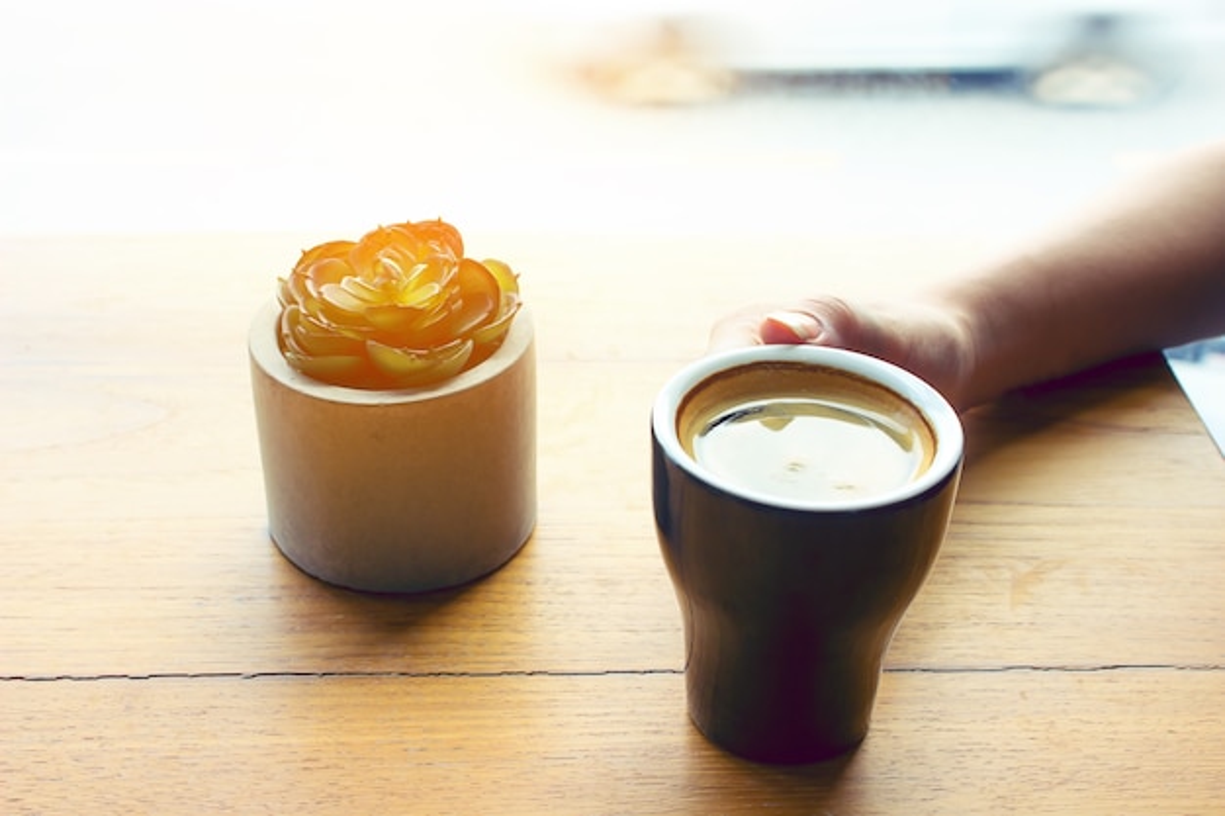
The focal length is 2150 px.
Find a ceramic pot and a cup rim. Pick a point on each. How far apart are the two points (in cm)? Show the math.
Ceramic pot: at (398, 468), depth ≈ 64.4 cm
Cup rim: at (832, 361), depth ≈ 61.1 cm
Offset in the image plane ≈ 13.1 cm
Depth offset = 64.4 - 61.1 = 3.3 cm
Straight-line distance = √(offset in the image plane² + depth offset²) = √(13.1² + 3.3²) = 13.5 cm
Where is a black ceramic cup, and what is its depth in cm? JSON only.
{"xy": [797, 535], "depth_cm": 54.5}
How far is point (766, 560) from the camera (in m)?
0.553
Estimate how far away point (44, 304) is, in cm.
81.4
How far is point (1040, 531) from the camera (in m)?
0.702
